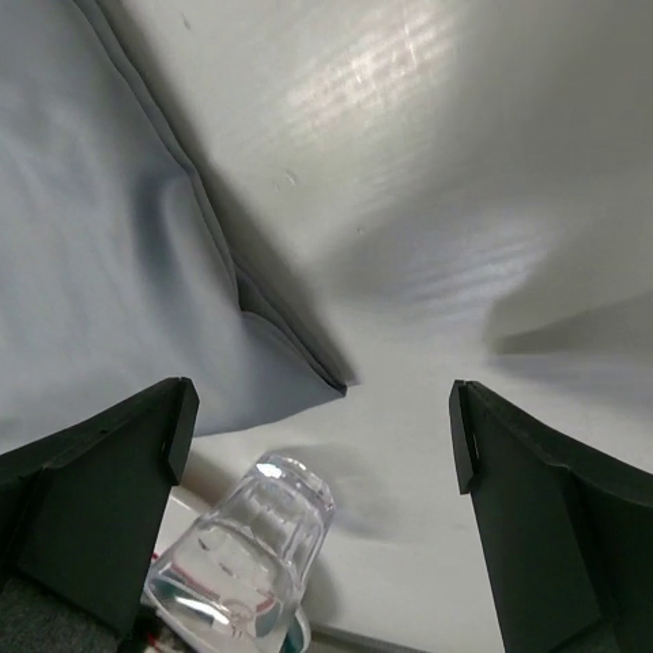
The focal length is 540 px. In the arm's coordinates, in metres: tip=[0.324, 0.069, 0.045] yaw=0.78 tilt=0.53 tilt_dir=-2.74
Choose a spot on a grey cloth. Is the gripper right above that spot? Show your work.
Grey cloth: at (64, 268)
Going straight down, the gripper lands at: (371, 327)
Error right in the picture: about -0.141 m
Error up in the picture: about -0.016 m, after correcting for the viewing angle (in raw pixels, the point is above the landing spot)
Picture right, in the arm's axes = (cos(yaw), sin(yaw)) = (cos(0.78), sin(0.78)) = (0.711, 0.703)
Picture up, in the arm's axes = (-sin(yaw), cos(yaw)) = (-0.703, 0.711)
Move = error right * picture right + error up * picture up = -0.141 * (0.711, 0.703) + (-0.016) * (-0.703, 0.711) = (-0.089, -0.110) m
Target = tip + move = (0.324, 0.069) + (-0.089, -0.110) = (0.235, -0.041) m
Distance to move = sqrt((-0.089)^2 + (-0.110)^2) = 0.141 m
Lined up (within 0.02 m)? 0.141 >= 0.02, so no
